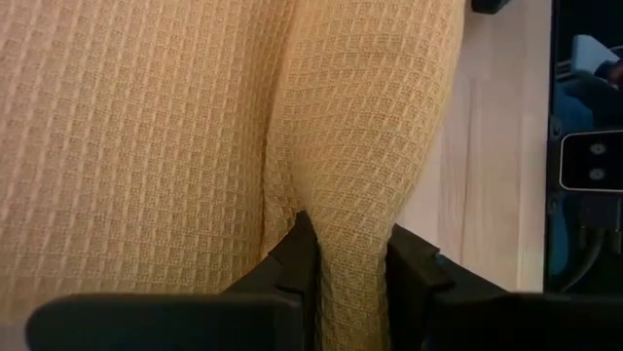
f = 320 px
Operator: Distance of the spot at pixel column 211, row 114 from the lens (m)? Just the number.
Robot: 0.106
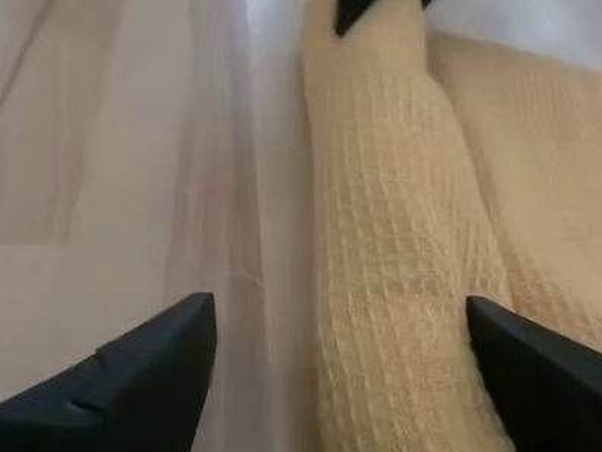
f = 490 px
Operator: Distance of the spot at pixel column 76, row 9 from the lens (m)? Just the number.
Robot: 0.157
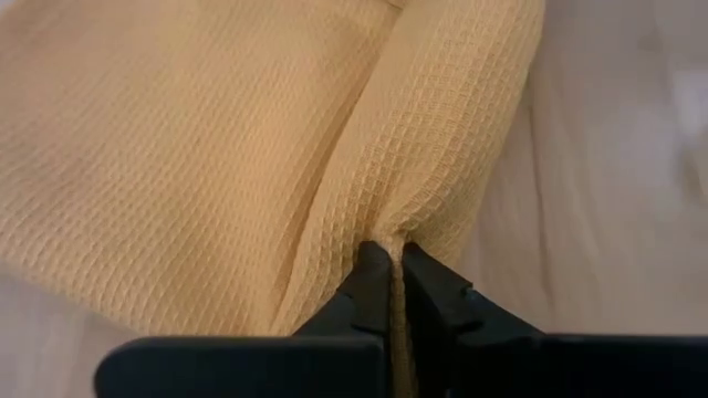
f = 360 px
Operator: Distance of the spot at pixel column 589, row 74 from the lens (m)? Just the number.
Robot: 0.173
